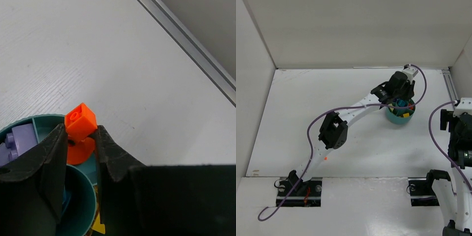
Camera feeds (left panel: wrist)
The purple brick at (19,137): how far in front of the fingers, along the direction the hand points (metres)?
0.020 m
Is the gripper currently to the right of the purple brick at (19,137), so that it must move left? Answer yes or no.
Yes
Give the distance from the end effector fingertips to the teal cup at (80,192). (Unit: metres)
0.073 m
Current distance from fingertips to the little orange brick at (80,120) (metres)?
0.016 m
